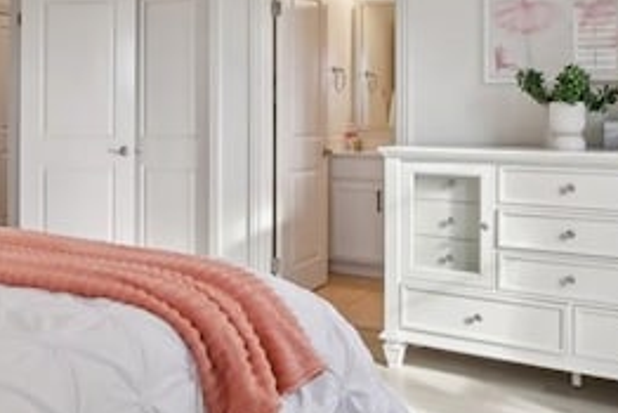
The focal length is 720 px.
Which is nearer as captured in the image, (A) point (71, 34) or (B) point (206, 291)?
(B) point (206, 291)

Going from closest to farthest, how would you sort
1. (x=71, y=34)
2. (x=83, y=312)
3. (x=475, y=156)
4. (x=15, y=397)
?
(x=15, y=397)
(x=83, y=312)
(x=475, y=156)
(x=71, y=34)

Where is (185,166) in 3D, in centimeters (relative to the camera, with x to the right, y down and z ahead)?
(-79, -25, 447)

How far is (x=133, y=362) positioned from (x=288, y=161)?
3372mm

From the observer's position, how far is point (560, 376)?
3.49m

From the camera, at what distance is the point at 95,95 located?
436 cm

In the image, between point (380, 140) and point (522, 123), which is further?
point (380, 140)

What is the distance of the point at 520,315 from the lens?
3280mm

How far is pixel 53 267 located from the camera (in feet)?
5.15

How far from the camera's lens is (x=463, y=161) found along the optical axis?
329cm

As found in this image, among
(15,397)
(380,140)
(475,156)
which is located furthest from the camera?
(380,140)

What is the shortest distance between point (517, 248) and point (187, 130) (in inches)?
82.4

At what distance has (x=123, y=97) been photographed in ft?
14.5

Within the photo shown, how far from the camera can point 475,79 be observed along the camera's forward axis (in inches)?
144

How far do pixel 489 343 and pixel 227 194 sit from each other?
5.54 feet

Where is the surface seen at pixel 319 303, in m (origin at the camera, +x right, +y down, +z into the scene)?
(0.01, 0.22, 1.79)

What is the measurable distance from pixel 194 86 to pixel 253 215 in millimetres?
892

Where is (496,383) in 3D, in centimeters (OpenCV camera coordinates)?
(75, 72, 337)

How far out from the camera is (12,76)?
4.27 metres

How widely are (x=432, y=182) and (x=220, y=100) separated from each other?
4.79 feet

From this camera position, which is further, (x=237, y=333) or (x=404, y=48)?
(x=404, y=48)

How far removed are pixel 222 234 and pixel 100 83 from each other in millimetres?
1226

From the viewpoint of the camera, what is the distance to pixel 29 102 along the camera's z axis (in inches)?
167
